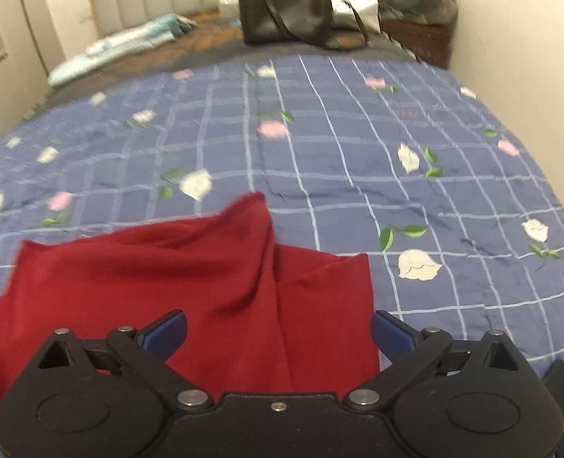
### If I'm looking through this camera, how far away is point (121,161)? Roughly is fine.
0.41 m or so.

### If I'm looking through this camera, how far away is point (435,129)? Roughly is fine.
0.42 m or so.

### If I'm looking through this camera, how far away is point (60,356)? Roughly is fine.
0.07 m or so.

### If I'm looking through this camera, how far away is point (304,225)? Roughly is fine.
0.32 m or so.

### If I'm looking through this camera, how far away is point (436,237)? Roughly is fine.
0.30 m or so.

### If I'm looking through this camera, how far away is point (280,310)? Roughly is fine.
0.24 m or so.

